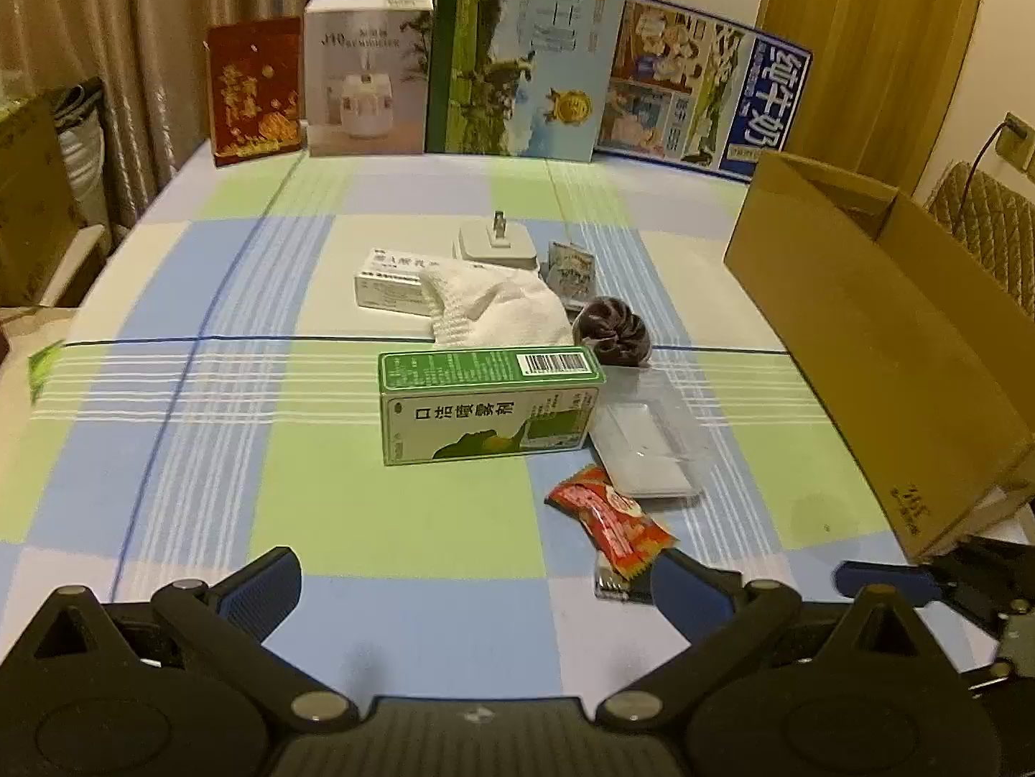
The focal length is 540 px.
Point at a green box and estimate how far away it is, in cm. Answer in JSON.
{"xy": [445, 402], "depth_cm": 26.0}
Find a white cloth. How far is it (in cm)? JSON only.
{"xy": [481, 305], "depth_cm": 30.8}
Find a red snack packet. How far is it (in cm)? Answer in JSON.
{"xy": [628, 538], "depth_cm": 25.4}
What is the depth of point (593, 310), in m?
0.332
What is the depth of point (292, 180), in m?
0.499
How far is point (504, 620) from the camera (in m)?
0.236
